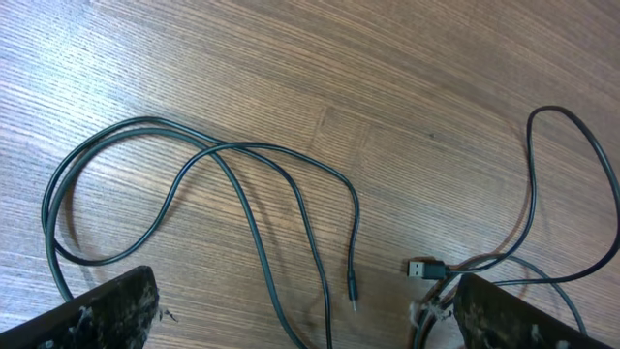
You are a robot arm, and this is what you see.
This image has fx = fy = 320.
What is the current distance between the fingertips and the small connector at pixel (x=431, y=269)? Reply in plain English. Straight-line range from the fingertips to the small connector at pixel (x=431, y=269): 18.3 centimetres.
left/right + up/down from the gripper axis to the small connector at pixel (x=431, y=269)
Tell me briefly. It's 9.5 centimetres to the right and 10.3 centimetres down.
